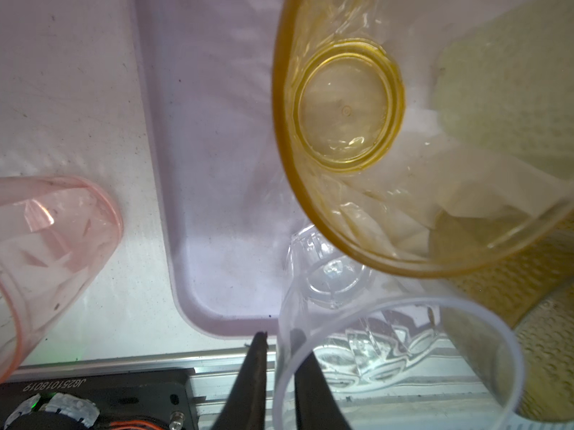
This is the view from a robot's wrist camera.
relative depth the spot at pixel [85, 323] wrt the spot at pixel [222, 87] - 41 millimetres
shallower of the spot at pixel [209, 381] and the spot at pixel [124, 243] - the spot at pixel [124, 243]
the spot at pixel [208, 113] depth from viewpoint - 129 millimetres
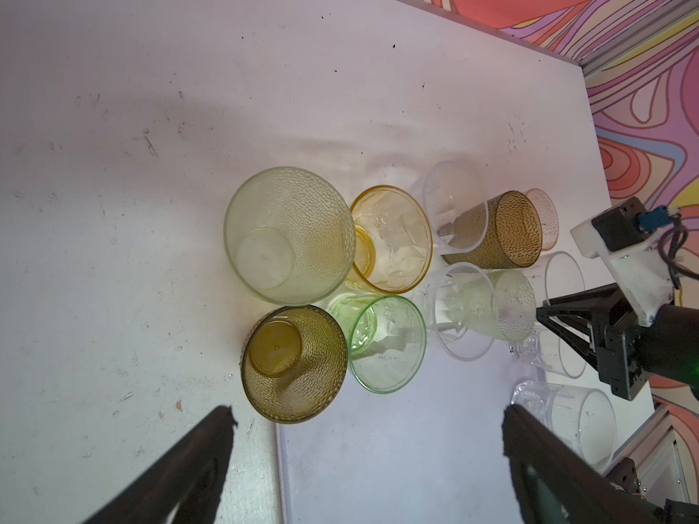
shallower of the spot at pixel [337, 91] and the spot at pixel [21, 273] - the spot at pixel [21, 273]
the spot at pixel [91, 354] depth from viewpoint - 220 millimetres
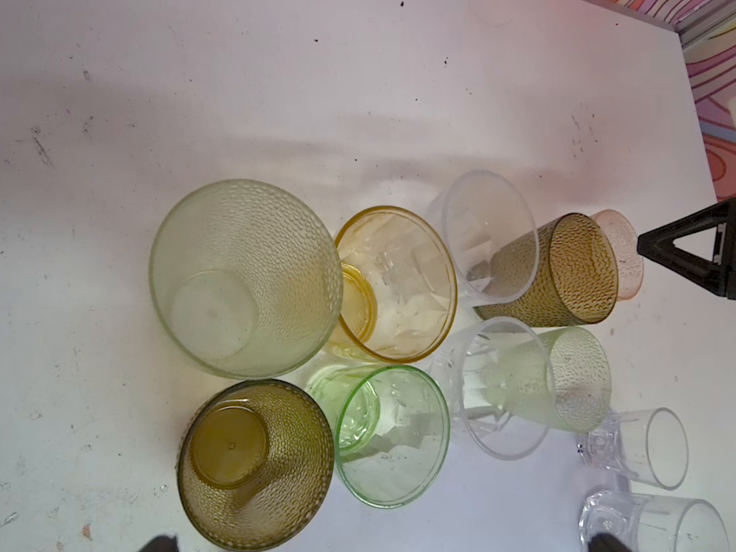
shallower of the spot at pixel [568, 175] and the spot at pixel [97, 347] - the spot at pixel [97, 347]
the spot at pixel [400, 549] depth from viewpoint - 305 millimetres
